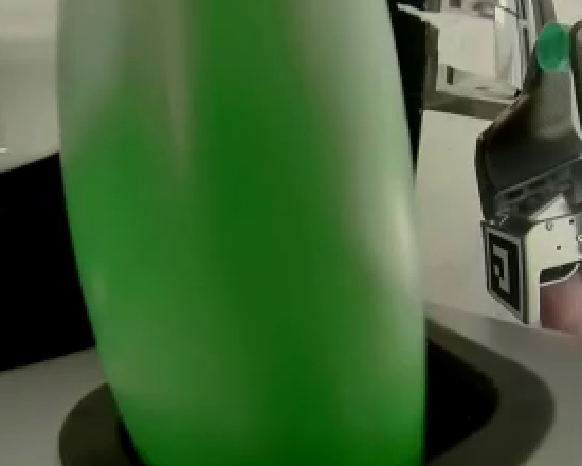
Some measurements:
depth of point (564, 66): 13.1 cm
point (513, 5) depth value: 36.2 cm
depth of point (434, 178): 39.0 cm
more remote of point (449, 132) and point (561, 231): Point (449, 132)
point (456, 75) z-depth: 37.0 cm
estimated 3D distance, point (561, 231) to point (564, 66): 9.7 cm
